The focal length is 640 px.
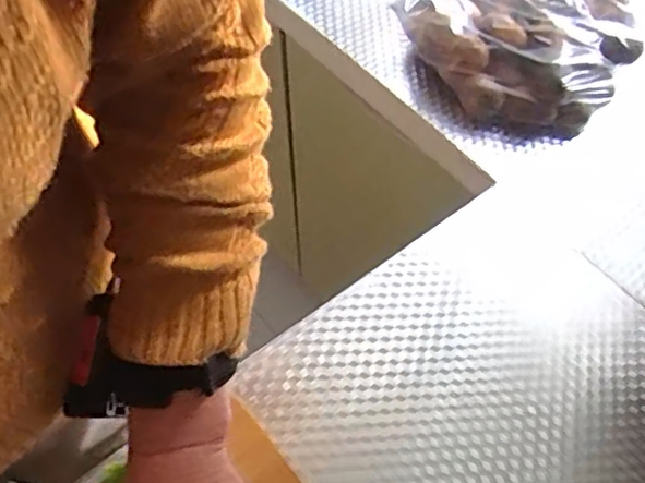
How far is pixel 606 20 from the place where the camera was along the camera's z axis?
0.571 m

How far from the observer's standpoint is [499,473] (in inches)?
16.28

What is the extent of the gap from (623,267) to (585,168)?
11.3 centimetres

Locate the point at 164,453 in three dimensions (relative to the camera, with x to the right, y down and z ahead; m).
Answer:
(-0.080, 0.110, 0.342)

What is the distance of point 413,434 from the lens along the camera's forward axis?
0.436 meters

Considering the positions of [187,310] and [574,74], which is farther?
[574,74]

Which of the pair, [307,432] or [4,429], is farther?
[307,432]

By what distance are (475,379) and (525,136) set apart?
0.260 meters

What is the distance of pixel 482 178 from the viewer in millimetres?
578

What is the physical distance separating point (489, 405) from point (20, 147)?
340mm

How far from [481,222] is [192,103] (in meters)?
0.322

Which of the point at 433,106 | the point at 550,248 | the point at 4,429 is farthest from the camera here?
the point at 433,106

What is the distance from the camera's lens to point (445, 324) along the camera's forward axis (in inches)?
18.90

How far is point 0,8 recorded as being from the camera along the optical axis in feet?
0.671

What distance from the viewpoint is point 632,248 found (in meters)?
0.519

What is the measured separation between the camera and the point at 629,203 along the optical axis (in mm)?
547

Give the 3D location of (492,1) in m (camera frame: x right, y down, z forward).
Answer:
(0.165, -0.229, 0.613)

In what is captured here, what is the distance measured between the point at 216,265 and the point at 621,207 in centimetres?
38.6

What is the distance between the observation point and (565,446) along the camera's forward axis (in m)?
0.423

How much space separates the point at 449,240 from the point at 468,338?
0.101 m

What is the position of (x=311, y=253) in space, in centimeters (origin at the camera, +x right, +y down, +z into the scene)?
(-1.0, 1.6, 80.9)

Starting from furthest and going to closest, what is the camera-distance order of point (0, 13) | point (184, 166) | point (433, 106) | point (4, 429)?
point (433, 106) > point (4, 429) > point (184, 166) > point (0, 13)

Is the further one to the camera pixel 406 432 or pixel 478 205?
pixel 478 205
